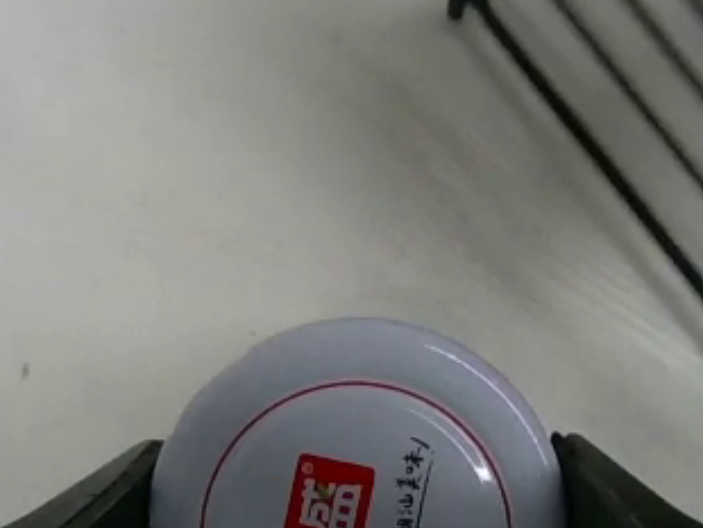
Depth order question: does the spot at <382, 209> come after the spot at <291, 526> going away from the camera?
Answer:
Yep.
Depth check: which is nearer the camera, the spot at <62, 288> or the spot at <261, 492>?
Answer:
The spot at <261, 492>.
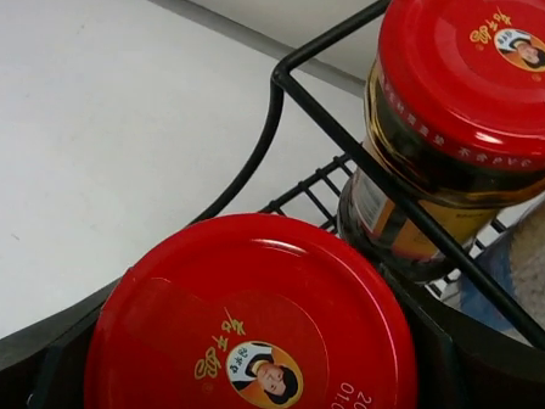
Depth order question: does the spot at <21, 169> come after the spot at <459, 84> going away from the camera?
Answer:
Yep.
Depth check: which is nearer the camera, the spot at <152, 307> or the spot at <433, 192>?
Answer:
The spot at <152, 307>.
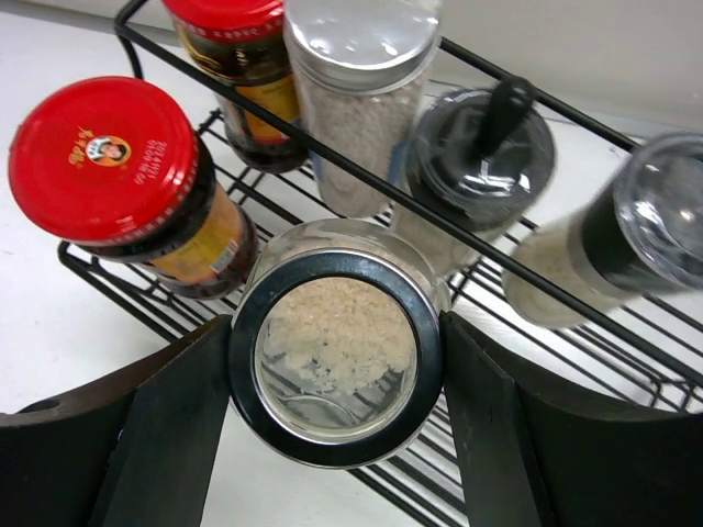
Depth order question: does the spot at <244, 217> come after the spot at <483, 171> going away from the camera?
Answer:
Yep.
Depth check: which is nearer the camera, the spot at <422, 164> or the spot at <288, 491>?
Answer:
The spot at <422, 164>.
